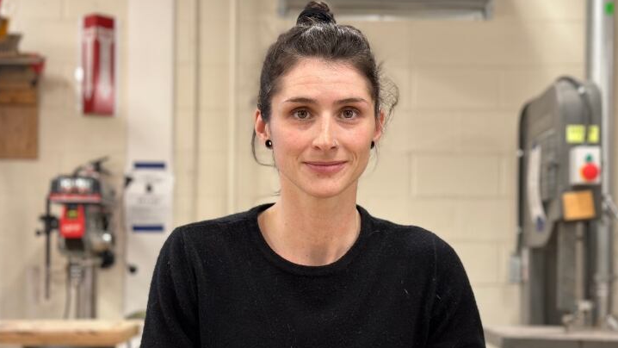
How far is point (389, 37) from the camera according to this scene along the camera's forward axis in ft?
13.4

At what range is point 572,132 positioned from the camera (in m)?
3.22

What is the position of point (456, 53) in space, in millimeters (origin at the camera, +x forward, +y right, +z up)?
(4069, 677, 551)

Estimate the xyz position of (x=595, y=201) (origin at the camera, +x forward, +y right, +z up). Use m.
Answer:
(3.19, 1.03, -0.10)

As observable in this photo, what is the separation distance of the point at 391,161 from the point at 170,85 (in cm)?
108

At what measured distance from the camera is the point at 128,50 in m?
4.12

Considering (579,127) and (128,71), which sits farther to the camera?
(128,71)

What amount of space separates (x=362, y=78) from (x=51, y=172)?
303 centimetres

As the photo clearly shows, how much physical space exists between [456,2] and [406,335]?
9.35ft

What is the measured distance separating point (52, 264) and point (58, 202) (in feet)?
2.01

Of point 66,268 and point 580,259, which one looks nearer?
point 580,259

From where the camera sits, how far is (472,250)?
159 inches

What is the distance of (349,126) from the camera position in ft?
4.36

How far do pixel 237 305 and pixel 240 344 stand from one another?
0.20 ft

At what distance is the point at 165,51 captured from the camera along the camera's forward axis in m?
4.12

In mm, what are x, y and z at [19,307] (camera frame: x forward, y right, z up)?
(4094, -1329, -610)

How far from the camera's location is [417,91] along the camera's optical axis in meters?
4.05

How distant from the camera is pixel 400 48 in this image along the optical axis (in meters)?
4.07

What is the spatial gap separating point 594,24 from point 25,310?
2882mm

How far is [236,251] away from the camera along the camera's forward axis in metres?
1.39

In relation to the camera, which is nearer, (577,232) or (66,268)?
(577,232)
